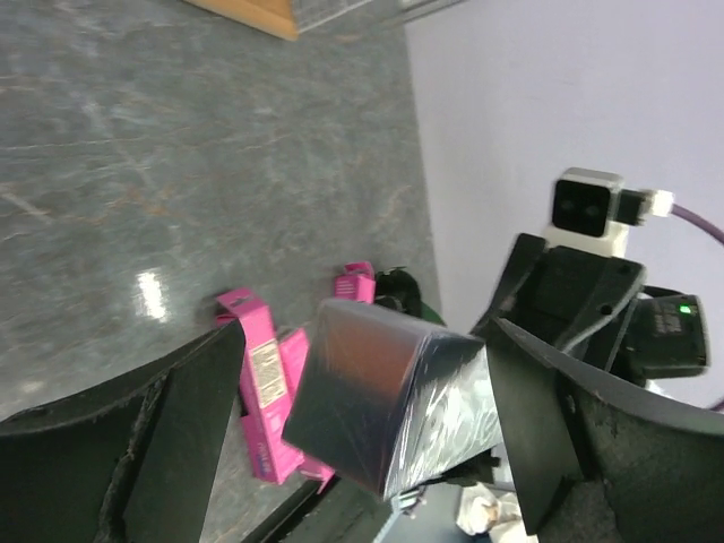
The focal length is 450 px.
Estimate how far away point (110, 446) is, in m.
0.07
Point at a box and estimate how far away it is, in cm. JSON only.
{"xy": [263, 381], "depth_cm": 38.8}
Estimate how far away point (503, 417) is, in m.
0.13
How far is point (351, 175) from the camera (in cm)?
62.3
